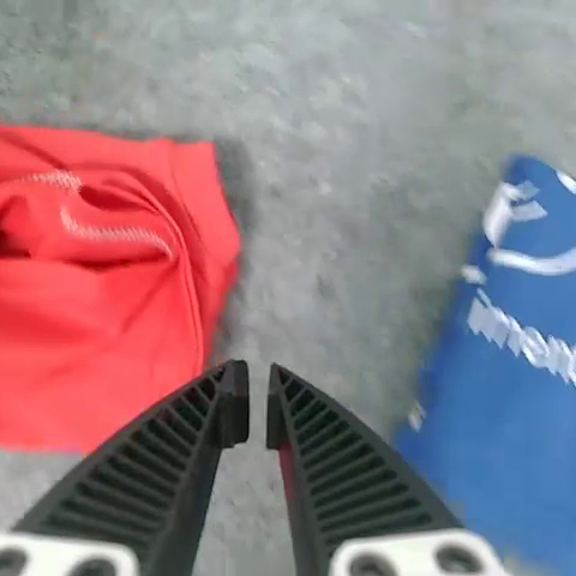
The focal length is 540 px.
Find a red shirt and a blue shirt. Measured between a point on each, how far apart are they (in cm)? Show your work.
Red shirt: pixel (35, 312), depth ≈ 21.2 cm
Blue shirt: pixel (550, 397), depth ≈ 24.6 cm
Gap in the image plane ≈ 22.1 cm
Depth gap = 24.6 − 21.2 = 3.4 cm
Total distance = √(gap in the image plane² + depth gap²) = √(22.1² + 3.4²) = 22.4 cm
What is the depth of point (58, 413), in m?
0.22
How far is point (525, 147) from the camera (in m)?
0.28
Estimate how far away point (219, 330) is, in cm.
25.2
